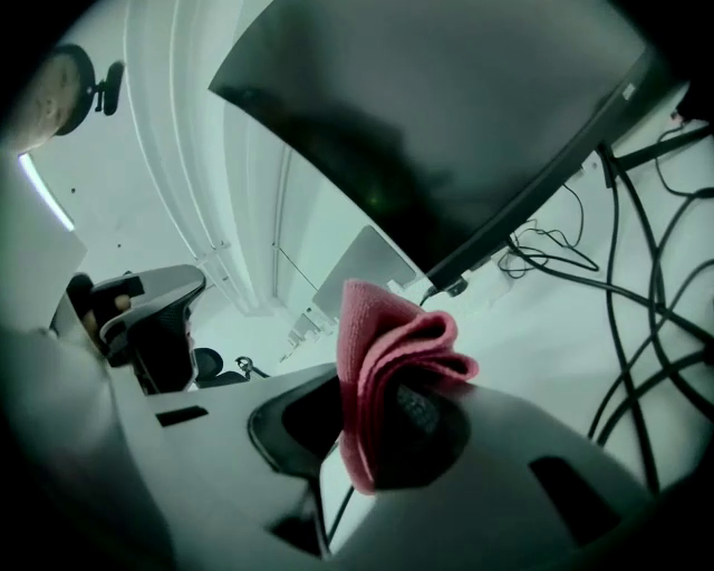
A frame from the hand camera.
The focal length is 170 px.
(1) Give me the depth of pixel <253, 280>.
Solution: Approximately 241.9 cm
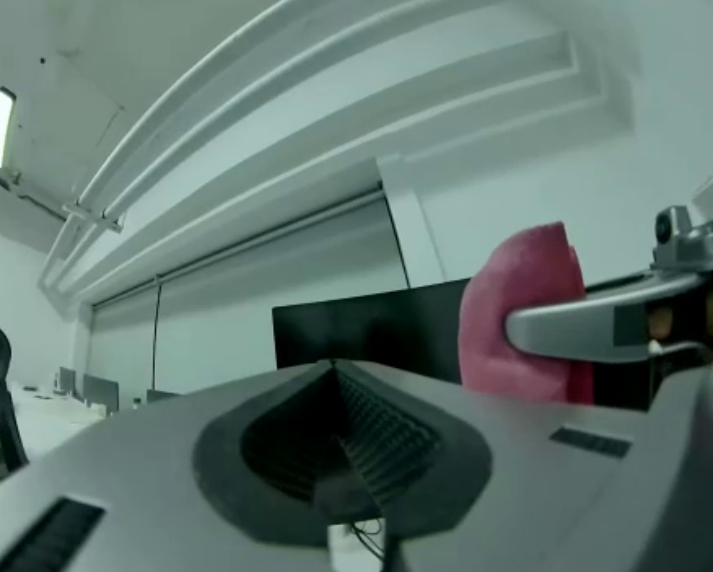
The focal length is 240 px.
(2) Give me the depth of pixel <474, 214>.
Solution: Approximately 69.7 cm
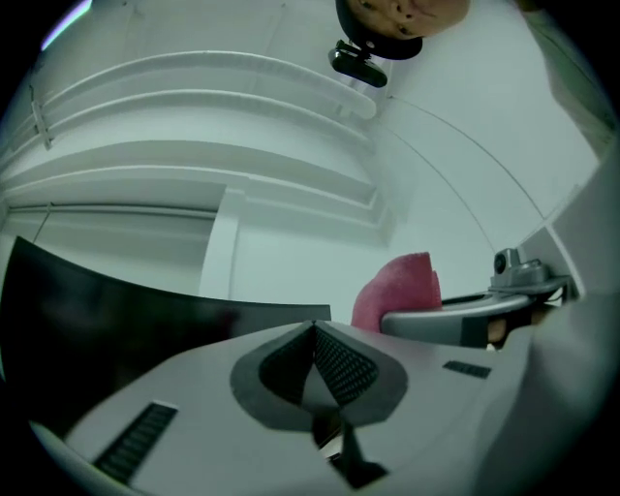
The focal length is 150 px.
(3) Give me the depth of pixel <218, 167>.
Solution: Approximately 68.7 cm
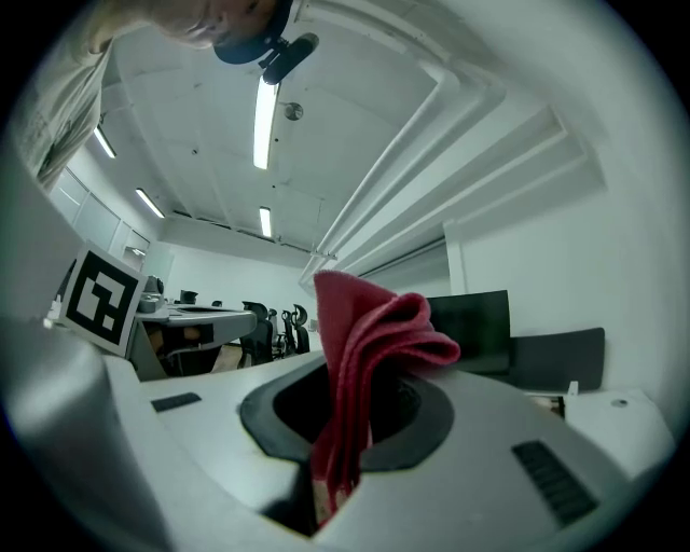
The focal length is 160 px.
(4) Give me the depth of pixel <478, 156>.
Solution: Approximately 69.2 cm
